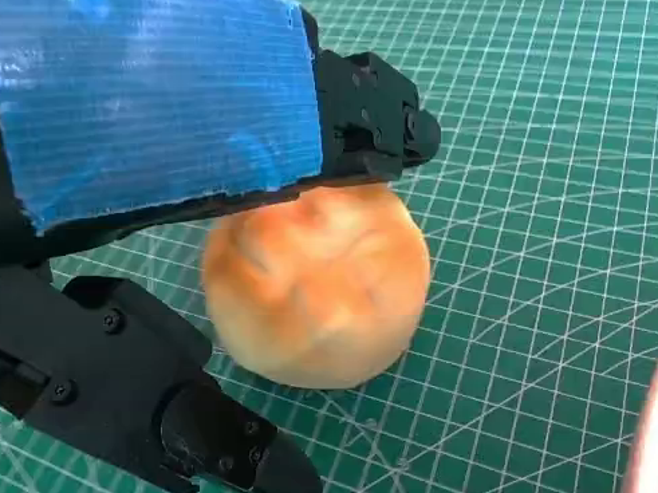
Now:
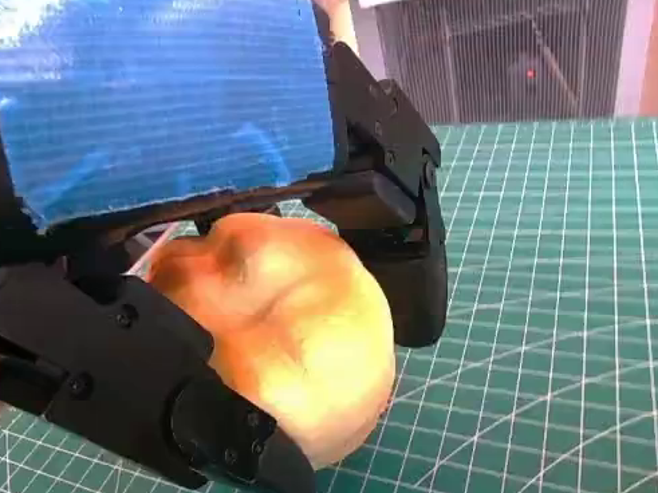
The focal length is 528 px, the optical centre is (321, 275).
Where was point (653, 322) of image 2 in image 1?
[627, 190]
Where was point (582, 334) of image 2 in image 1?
[563, 199]
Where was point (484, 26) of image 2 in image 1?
out of view
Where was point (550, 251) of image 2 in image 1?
[546, 116]
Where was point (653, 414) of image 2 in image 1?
[610, 271]
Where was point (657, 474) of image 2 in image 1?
[603, 318]
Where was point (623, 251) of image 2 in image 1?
[614, 120]
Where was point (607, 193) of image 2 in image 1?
[611, 58]
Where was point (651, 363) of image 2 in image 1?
[618, 228]
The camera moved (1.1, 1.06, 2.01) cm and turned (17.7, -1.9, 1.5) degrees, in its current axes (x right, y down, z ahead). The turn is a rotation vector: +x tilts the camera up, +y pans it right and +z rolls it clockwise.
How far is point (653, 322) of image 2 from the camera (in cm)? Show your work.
Same point in image 1: (627, 190)
Lens distortion: small
With the camera's turn undone = (627, 190) rotated by (-17.7, 1.9, -1.5) degrees = (649, 346)
Shift in y = 346 - 322 = 24 px
Pixels from centre = 346 - 275 = 71 px
Depth = (focal length · move down - pixels from centre · move ahead) / shift = (528 · 1.06 - 71 · 2.01) / 24 = (559.68 - 142.71) / 24 = 416.97 / 24 = 17.4 cm
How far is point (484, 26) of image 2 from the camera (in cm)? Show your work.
Same point in image 1: out of view, so can't triangulate
Depth by eye ≈ 115.3 cm
